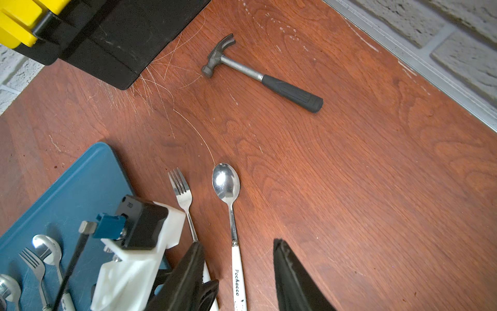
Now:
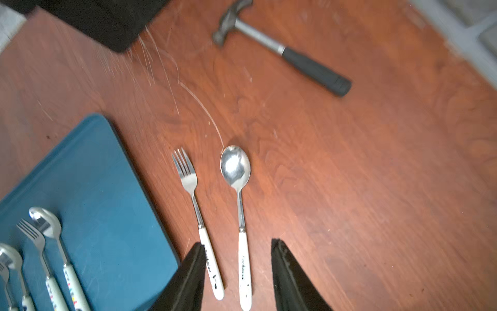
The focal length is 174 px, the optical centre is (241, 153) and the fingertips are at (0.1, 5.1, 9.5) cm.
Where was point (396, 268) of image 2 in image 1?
[386, 272]
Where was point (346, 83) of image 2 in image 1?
[318, 101]
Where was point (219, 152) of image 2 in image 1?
[211, 169]
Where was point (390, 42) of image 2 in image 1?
[352, 65]
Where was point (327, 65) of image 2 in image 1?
[301, 87]
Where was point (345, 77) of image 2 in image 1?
[317, 96]
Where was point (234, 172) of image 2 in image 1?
[224, 188]
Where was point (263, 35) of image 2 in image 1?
[244, 67]
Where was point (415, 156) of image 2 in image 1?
[388, 161]
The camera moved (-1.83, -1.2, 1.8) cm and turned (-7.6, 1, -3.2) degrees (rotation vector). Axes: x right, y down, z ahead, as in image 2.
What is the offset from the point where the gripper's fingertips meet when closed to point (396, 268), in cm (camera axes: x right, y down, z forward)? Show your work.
Match in image 1: (386, 272)
Lens distortion: small
Without the rotation = (386, 272) rotated by (7.6, -1, 3.2) degrees = (364, 246)
Disparity in x = 364 - 396 = -32 px
Pixels from centre = 364 - 241 = 123 px
Depth = (focal length * move right - pixels from centre * move ahead) / disparity = (174 * (-1.83) - 123 * 1.8) / (-32) = (-318.42 - 221.4) / (-32) = -539.82 / (-32) = 16.9 cm
Right of the camera ~ 15.1 cm
Down from the camera ~ 10.5 cm
From the fingertips = (right, down, depth) - fingertips = (15.1, 10.5, 16.9) - (0.1, 5.1, 9.5) = (15.0, 5.4, 7.4) cm
Is that point where the fingertips would close? no
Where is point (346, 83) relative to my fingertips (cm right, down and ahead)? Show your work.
Match in image 1: (318, 101)
Lens distortion: small
Without the rotation = (318, 101) rotated by (7.6, -1, 3.2) degrees = (322, 80)
Disparity in x = 322 - 346 = -24 px
Pixels from centre = 322 - 241 = 81 px
Depth = (focal length * move right - pixels from centre * move ahead) / disparity = (174 * (-1.83) - 81 * 1.8) / (-24) = (-318.42 - 145.8) / (-24) = -464.22 / (-24) = 19.3 cm
Right of the camera ~ 11.6 cm
Down from the camera ~ -7.2 cm
From the fingertips = (right, down, depth) - fingertips = (11.6, -7.2, 19.3) - (0.1, 5.1, 9.5) = (11.5, -12.3, 9.8) cm
Is that point where the fingertips would close? no
